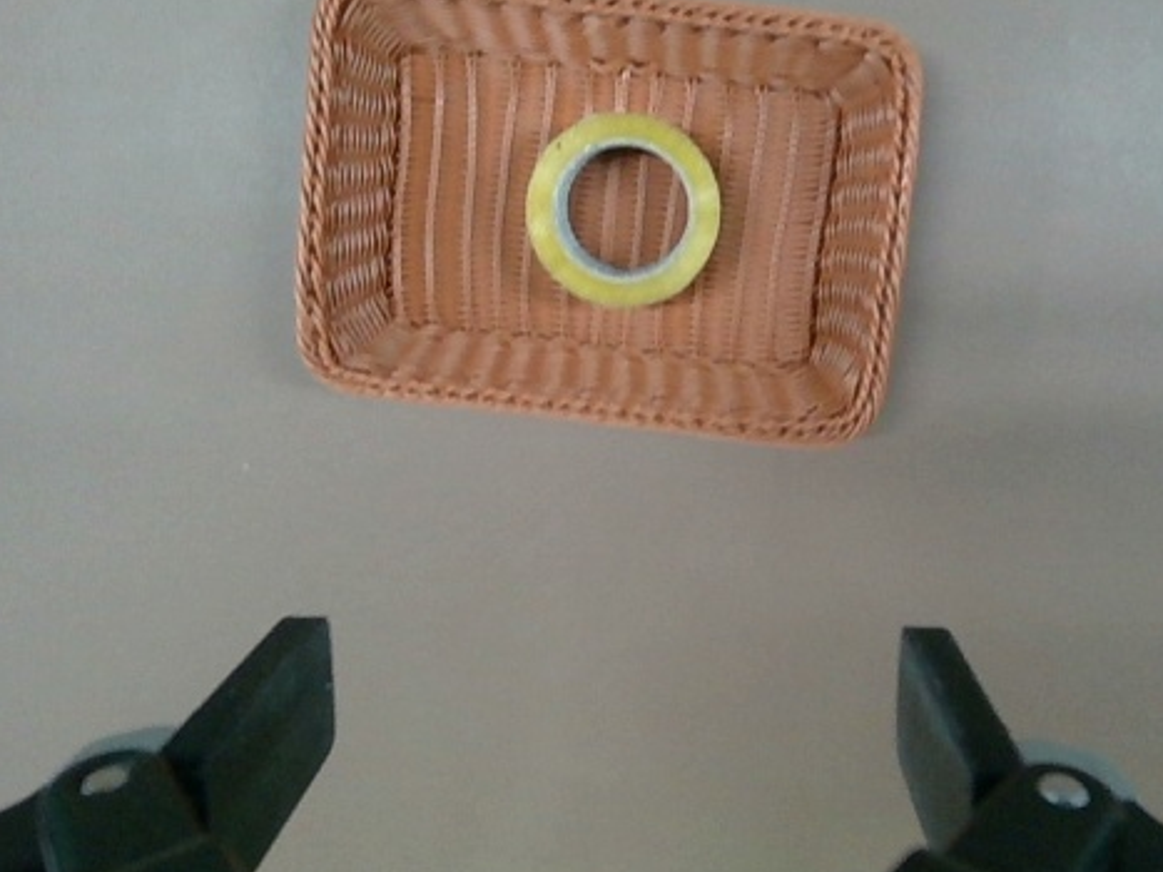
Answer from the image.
Operator: Suppose a gap were cut just big enough for the brown basket seen at [447, 68] to drop through. Could the tape be dropped through it?
Robot: Yes.
Operator: If a lidar swept both from the same distance, which of the brown basket seen at [447, 68] or the tape would it hit with more beams?
Robot: The brown basket.
